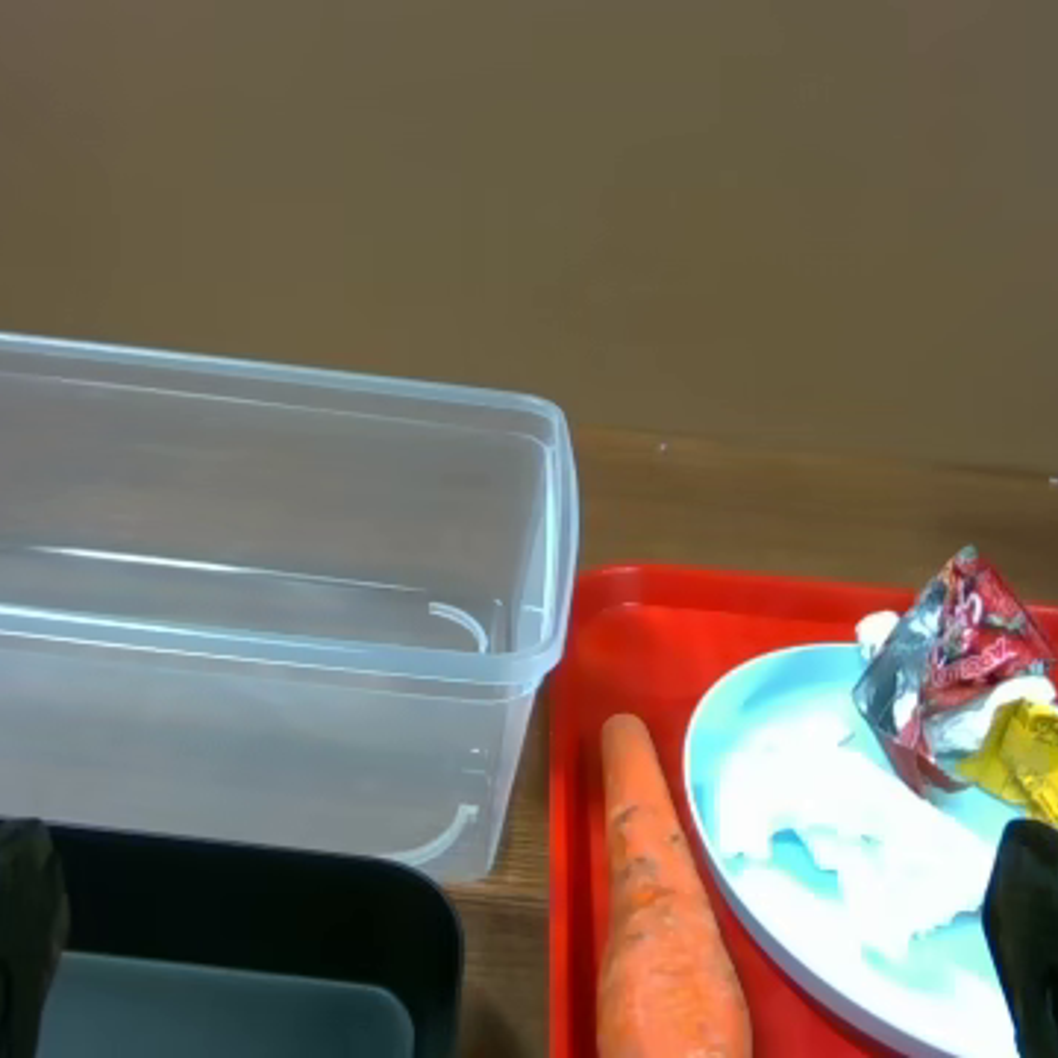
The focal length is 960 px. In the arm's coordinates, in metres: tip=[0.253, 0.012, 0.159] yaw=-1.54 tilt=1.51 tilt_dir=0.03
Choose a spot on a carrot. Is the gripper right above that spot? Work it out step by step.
Carrot: at (671, 1009)
Spot straight below the gripper: below the image
Error right in the image ≈ 0.048 m
Error up in the image ≈ 0.076 m
Image right, in the arm's axes = (cos(yaw), sin(yaw)) = (cos(-1.54), sin(-1.54)) = (0.031, -1.000)
Image up, in the arm's axes = (-sin(yaw), cos(yaw)) = (1.000, 0.031)
Move = error right × image right + error up × image up = 0.048 × (0.031, -1.000) + 0.076 × (1.000, 0.031) = (0.077, -0.046) m
Goal = tip + move = (0.253, 0.012) + (0.077, -0.046) = (0.330, -0.034) m
Length of the move = √(0.077² + (-0.046)²) = 0.090 m
Lined up (within 0.02 m)? 0.090 ≥ 0.02, so no
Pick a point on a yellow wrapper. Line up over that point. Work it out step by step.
Yellow wrapper: at (1050, 762)
Spot straight below the gripper: below the image
Error right in the image ≈ 0.192 m
Error up in the image ≈ 0.177 m
Image right, in the arm's axes = (cos(yaw), sin(yaw)) = (cos(-1.54), sin(-1.54)) = (0.031, -1.000)
Image up, in the arm's axes = (-sin(yaw), cos(yaw)) = (1.000, 0.031)
Move = error right × image right + error up × image up = 0.192 × (0.031, -1.000) + 0.177 × (1.000, 0.031) = (0.183, -0.187) m
Goal = tip + move = (0.253, 0.012) + (0.183, -0.187) = (0.436, -0.175) m
Length of the move = √(0.183² + (-0.187)²) = 0.262 m
Lined up before the move (within 0.02 m)? 0.262 ≥ 0.02, so no
